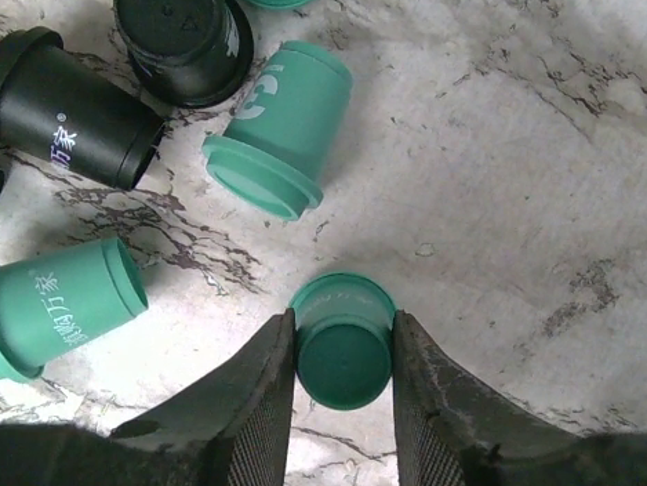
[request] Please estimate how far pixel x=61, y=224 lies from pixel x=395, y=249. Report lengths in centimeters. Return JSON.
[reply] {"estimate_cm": 10.6}
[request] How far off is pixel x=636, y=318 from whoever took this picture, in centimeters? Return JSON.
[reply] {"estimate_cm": 18.0}
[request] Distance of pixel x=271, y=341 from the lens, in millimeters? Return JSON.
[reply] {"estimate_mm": 117}
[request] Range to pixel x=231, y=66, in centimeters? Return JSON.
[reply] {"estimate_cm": 15.7}
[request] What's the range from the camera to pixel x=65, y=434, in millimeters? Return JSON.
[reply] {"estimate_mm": 37}
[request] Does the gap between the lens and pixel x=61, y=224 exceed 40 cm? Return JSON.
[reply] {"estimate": false}
